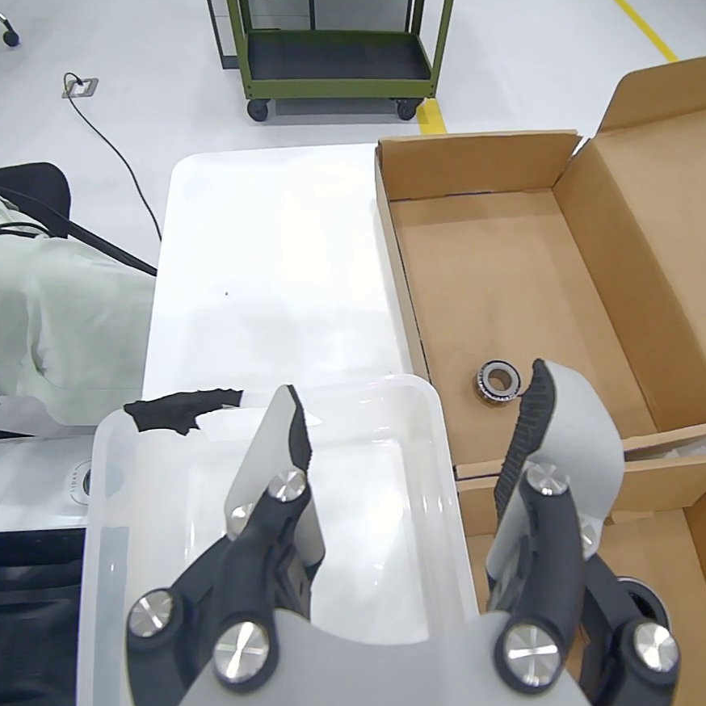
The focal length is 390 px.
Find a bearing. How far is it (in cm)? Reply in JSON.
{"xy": [497, 378], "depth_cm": 33.6}
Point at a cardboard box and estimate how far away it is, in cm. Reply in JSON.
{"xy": [530, 269], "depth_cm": 38.4}
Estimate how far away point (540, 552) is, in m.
0.07
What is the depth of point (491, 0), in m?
1.75
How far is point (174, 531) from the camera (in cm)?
27.9
